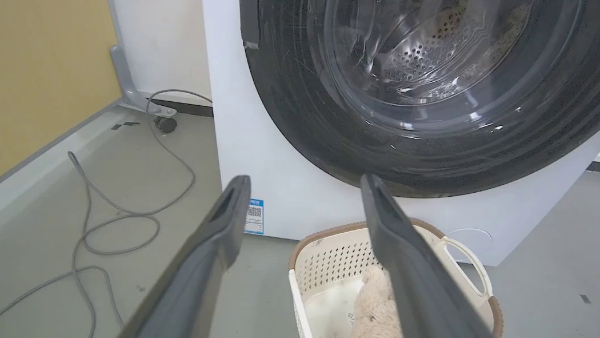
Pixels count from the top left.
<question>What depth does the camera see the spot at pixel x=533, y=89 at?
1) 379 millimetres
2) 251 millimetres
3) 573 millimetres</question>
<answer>1</answer>
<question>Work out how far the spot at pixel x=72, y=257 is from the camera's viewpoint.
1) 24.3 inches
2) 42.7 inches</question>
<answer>1</answer>
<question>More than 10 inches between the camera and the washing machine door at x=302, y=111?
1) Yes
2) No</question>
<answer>1</answer>
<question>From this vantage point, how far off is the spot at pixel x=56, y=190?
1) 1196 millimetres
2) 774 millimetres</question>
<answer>2</answer>
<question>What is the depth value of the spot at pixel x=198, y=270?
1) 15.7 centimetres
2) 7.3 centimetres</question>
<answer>2</answer>
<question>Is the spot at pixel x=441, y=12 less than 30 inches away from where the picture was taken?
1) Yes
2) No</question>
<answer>1</answer>
